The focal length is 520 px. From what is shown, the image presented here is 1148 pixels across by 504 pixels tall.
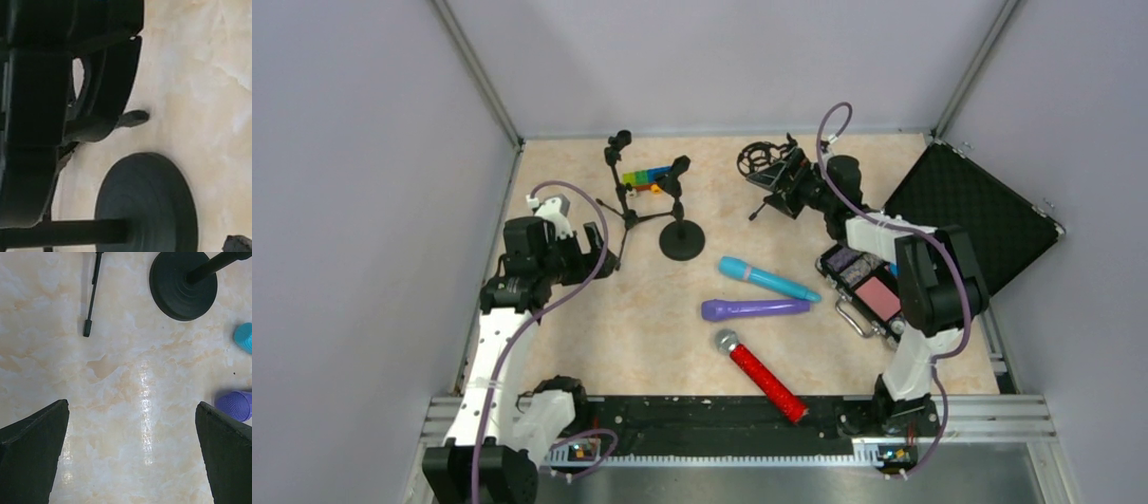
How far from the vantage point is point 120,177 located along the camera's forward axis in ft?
1.23

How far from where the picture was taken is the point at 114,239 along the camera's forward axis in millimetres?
349

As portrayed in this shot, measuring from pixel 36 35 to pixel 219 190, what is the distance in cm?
24.3

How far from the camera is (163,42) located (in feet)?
1.21

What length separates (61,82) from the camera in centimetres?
8.5

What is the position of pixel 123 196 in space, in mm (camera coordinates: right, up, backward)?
(-3, -51, -369)

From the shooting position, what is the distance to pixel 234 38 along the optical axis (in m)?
0.31

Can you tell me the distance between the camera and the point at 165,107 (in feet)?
1.18

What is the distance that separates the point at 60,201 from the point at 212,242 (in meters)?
0.22

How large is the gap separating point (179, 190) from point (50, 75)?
253 millimetres

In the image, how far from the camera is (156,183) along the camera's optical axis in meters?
0.34

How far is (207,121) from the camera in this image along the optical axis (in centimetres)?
32.2

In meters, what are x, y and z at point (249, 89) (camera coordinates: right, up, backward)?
(0.067, 0.019, -0.295)

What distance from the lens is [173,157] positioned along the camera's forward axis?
1.143 feet

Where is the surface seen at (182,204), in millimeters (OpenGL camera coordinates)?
(35, -50, -324)

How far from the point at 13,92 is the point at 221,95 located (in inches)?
9.52
